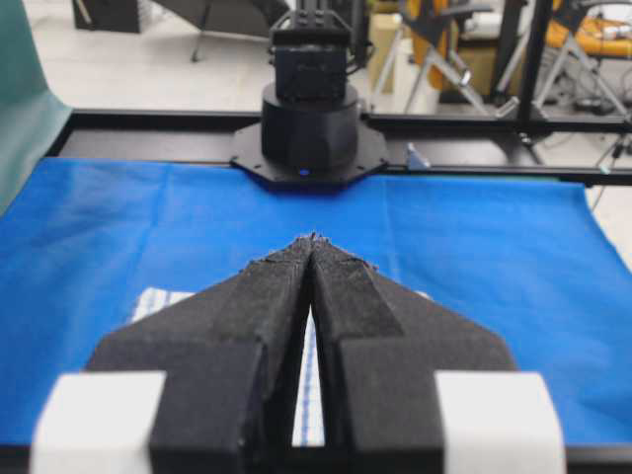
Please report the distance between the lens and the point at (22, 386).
Looks like 8.9 centimetres.

